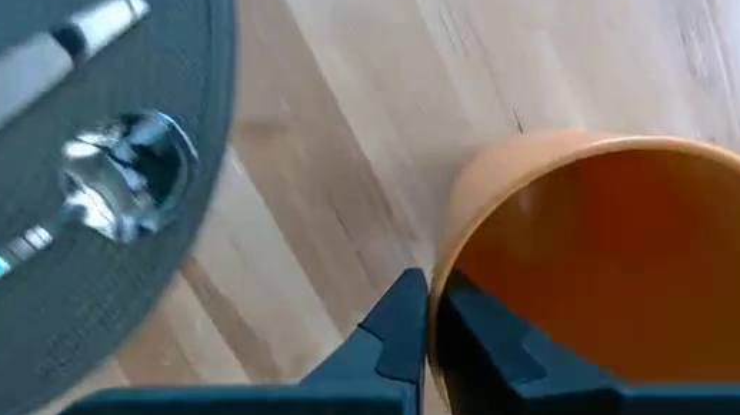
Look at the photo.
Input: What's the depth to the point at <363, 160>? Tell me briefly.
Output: Roughly 7.4 in from the viewpoint.
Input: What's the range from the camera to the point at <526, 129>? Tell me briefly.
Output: That's 7.5 in.
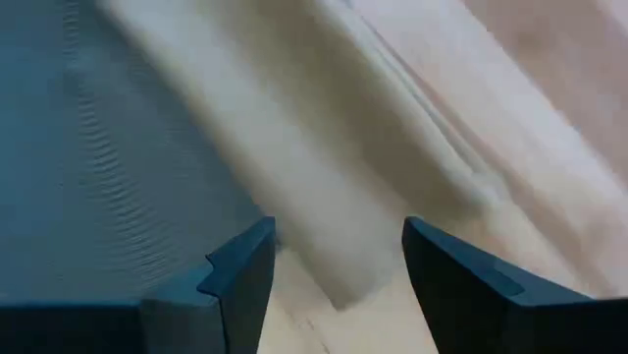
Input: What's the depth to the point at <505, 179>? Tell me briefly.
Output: Roughly 6.6 in from the viewpoint.
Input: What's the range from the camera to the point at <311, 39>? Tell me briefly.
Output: That's 7.1 in.
